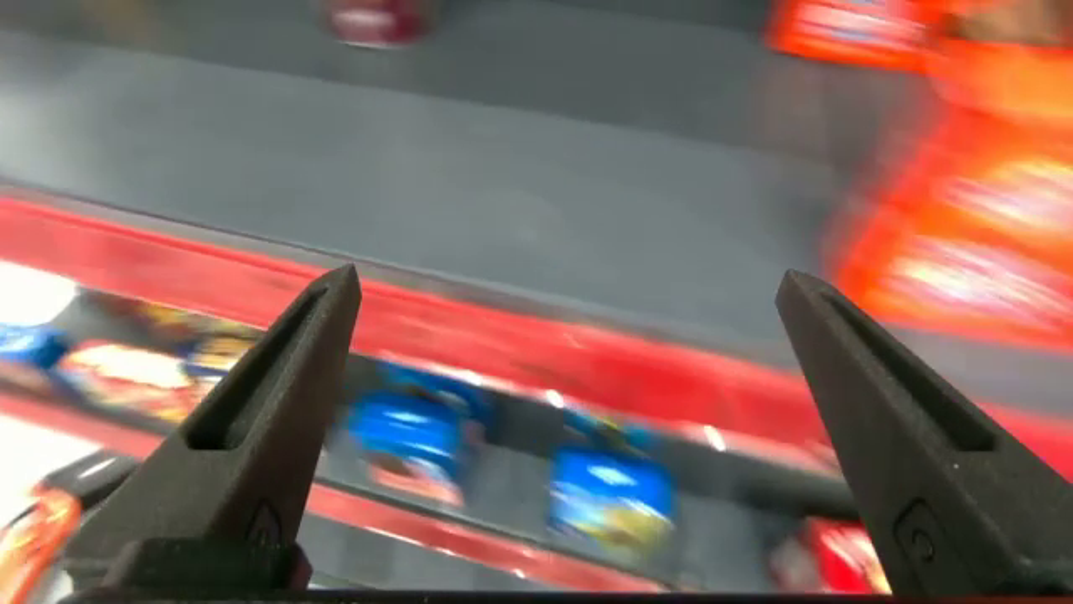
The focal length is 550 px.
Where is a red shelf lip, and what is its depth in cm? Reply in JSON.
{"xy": [545, 567], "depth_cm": 55.1}
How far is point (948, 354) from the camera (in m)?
0.240
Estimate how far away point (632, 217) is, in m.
0.303
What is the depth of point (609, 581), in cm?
54.0
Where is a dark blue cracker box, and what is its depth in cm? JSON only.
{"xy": [612, 492], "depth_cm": 44.0}
